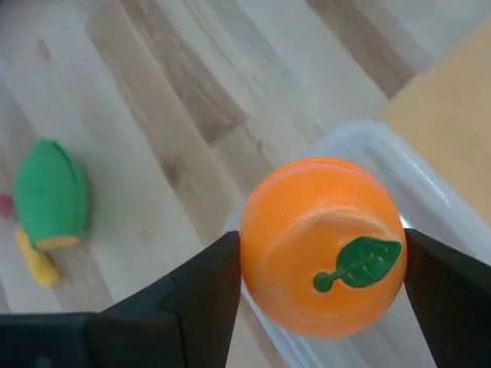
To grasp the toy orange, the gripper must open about 1.8 in.
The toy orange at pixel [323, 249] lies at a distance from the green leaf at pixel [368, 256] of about 0.5 in.
